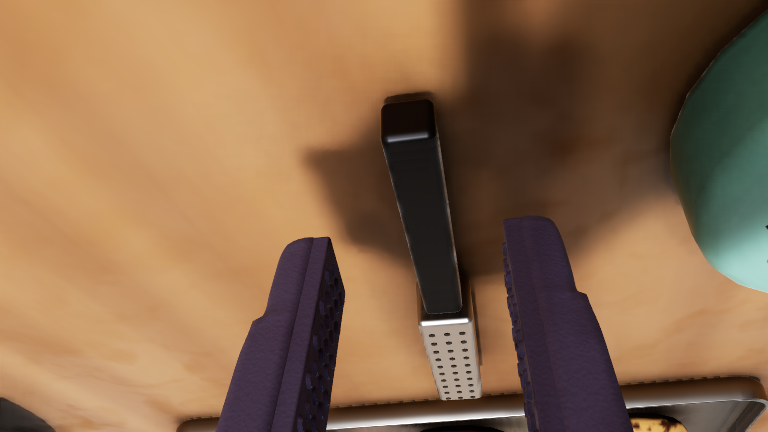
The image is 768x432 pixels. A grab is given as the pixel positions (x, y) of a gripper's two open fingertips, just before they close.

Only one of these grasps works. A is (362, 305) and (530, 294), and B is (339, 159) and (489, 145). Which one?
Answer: A

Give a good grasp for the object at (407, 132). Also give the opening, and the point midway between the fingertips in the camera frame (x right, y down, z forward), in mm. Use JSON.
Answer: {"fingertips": [[379, 282], [503, 271]], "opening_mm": 40, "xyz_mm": [18, 20, 198]}

